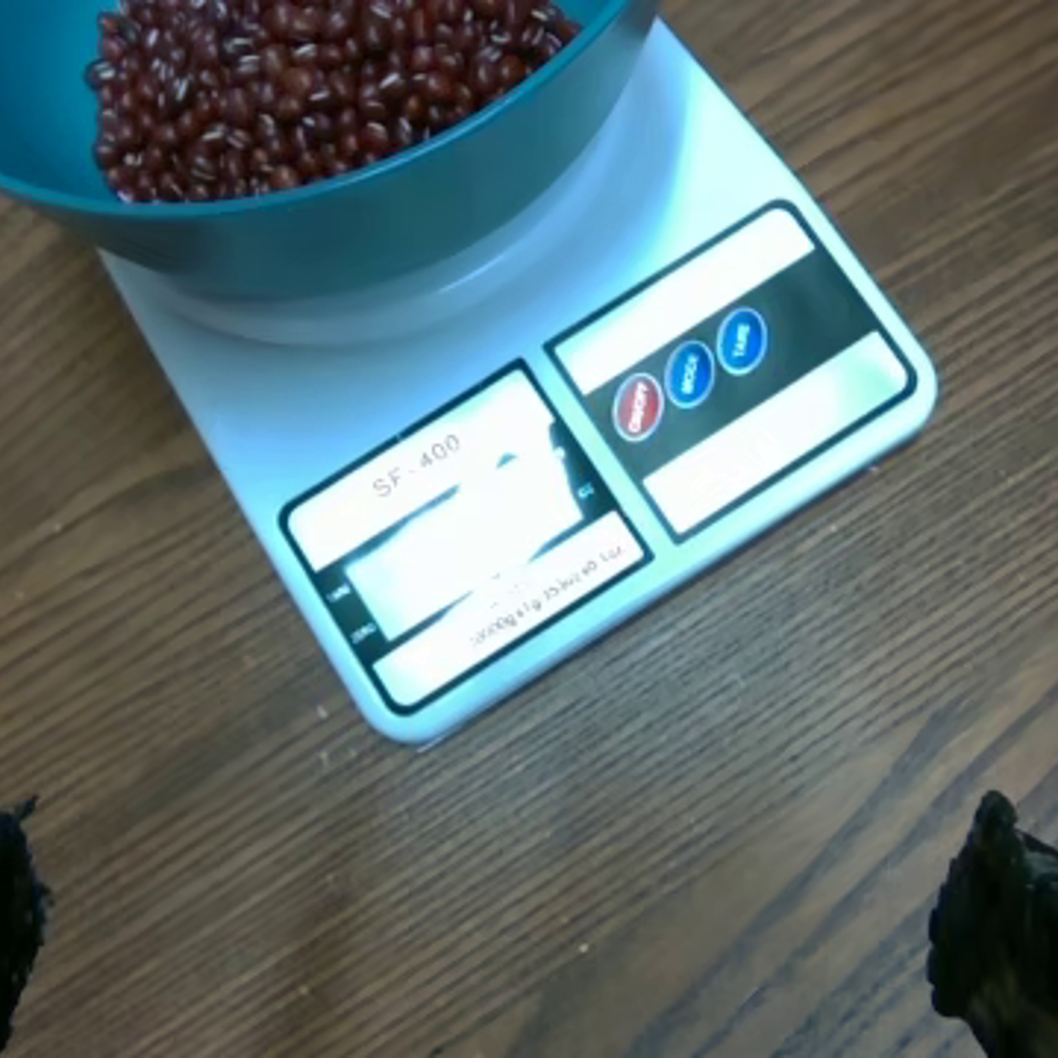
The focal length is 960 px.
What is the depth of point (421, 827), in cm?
21.8
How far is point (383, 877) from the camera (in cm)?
21.6
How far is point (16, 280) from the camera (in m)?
0.27
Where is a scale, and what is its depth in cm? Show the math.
Pixel: (512, 430)
Opposite edges: (244, 516), (801, 182)
Apparent size = √((801 − 244)² + (516 − 182)²) = 649 px
Real size ≈ 15.2 cm
Depth = focal length × real size / apparent size = 960 × 15.2 / 649 = 22.5 cm
